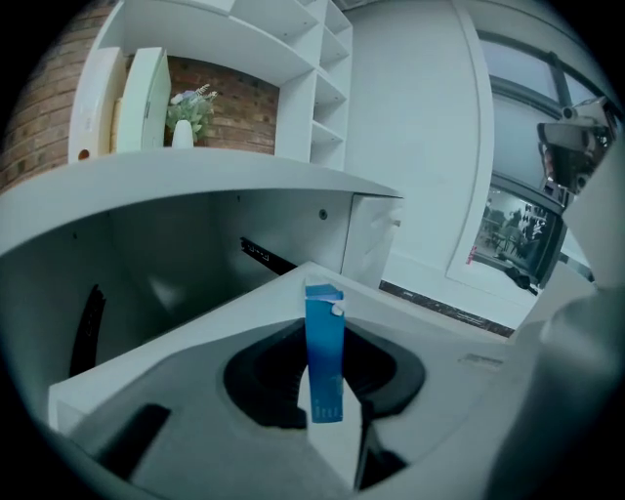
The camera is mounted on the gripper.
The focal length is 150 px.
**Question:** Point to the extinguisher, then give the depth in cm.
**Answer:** I'd need a view that shows the extinguisher, and this one doesn't.

**Question:** Estimate depth: the spot at pixel (418, 207).
**Answer:** Roughly 82cm from the viewpoint.

**Question:** Quick one: depth of the blue box?
**Answer:** 8cm or so.

